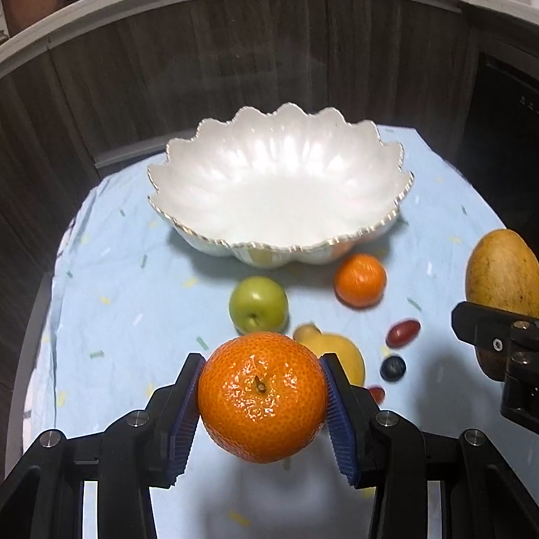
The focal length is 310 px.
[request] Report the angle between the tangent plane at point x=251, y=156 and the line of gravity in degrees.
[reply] ~55 deg
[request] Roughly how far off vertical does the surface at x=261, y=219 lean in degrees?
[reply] ~90 deg
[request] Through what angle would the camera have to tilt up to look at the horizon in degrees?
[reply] ~50 deg
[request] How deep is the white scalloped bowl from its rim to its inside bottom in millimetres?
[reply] ~60 millimeters
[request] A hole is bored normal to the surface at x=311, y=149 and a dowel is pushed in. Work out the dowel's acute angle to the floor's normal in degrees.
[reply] ~42 deg
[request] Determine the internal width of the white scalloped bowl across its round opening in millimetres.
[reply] ~269 millimeters
